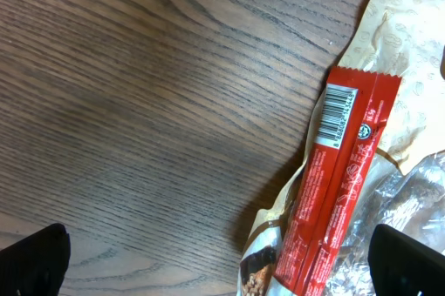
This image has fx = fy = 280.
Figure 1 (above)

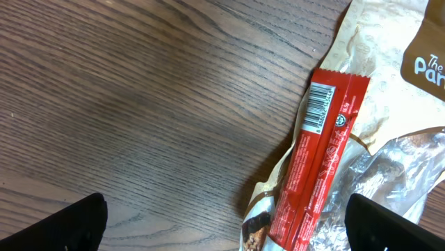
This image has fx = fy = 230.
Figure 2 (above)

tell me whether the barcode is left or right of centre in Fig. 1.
Right.
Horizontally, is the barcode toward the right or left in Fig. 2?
Right.
